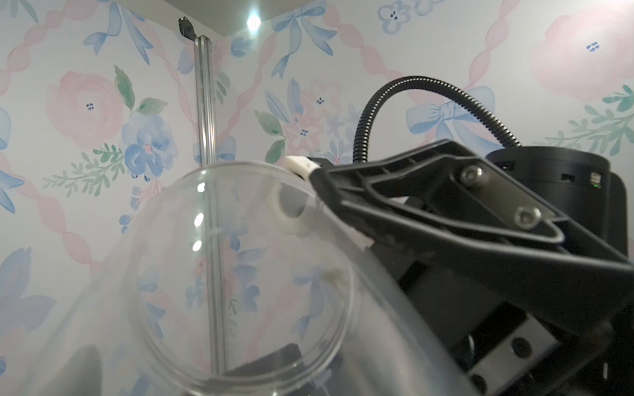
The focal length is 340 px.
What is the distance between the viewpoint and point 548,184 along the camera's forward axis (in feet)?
0.608

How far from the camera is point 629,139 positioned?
0.596 metres

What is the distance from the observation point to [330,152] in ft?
2.470

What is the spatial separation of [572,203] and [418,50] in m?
0.572

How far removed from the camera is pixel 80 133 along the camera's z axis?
0.544 m

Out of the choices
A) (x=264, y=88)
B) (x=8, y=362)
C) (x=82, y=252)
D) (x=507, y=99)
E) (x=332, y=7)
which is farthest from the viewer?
(x=264, y=88)

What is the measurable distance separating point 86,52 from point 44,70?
0.308 feet

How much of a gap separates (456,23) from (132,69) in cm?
65.2

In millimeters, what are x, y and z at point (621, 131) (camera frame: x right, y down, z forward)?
(453, -100, 598)

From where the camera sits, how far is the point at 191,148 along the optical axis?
2.684 feet

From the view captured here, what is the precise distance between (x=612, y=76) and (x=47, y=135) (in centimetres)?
90.7

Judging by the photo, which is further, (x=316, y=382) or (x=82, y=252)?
(x=82, y=252)

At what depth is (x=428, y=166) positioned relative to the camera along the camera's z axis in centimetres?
11.4

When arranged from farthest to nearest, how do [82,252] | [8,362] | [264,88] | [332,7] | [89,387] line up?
[264,88], [332,7], [82,252], [8,362], [89,387]

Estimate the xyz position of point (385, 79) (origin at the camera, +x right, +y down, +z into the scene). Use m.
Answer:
(0.132, -0.226, 0.701)

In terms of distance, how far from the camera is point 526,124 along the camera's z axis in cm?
63.3

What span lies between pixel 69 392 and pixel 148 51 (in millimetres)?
801

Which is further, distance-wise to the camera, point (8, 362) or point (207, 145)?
point (207, 145)

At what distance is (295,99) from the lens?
2.548 feet

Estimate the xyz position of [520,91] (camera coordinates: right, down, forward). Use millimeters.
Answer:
(337, -173, 631)

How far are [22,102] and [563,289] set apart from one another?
66.0 centimetres

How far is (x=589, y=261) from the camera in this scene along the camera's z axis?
0.088m
